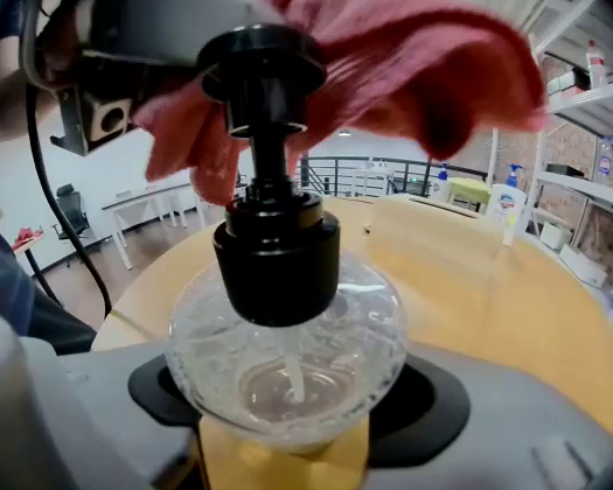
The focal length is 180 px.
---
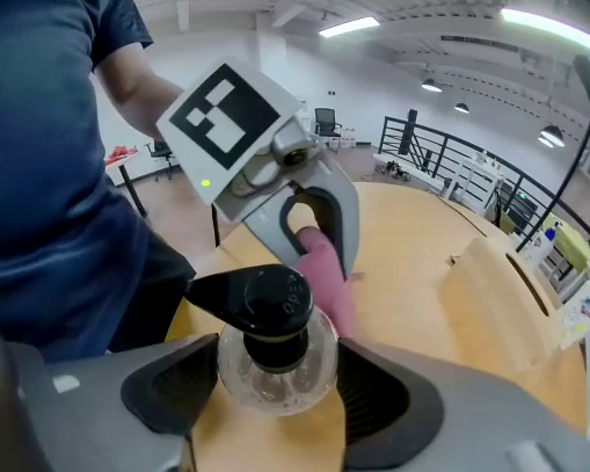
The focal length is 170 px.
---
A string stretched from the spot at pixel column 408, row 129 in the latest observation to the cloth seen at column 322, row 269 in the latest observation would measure 4.377 metres.
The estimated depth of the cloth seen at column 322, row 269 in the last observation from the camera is 0.134 metres.
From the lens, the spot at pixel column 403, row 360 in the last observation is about 0.049 metres away.
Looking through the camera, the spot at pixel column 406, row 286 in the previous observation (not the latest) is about 0.214 metres away.
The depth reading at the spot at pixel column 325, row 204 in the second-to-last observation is 0.600 metres.
